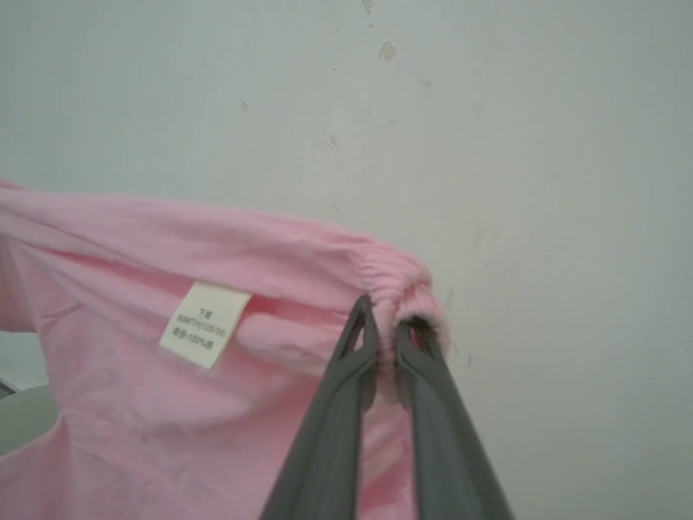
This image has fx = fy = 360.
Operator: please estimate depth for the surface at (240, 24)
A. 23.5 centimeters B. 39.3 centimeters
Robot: B
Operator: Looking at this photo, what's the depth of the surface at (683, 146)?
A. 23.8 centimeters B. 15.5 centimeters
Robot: A
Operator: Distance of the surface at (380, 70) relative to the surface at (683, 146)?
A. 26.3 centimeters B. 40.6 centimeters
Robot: A
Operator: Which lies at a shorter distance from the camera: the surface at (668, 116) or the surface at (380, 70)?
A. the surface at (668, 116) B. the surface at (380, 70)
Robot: A
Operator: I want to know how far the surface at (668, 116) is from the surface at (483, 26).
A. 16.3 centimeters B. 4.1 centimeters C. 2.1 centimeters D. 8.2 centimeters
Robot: A
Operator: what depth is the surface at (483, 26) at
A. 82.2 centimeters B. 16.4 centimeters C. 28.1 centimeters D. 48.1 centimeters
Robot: C
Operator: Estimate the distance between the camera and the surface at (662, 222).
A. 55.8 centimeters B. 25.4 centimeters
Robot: B
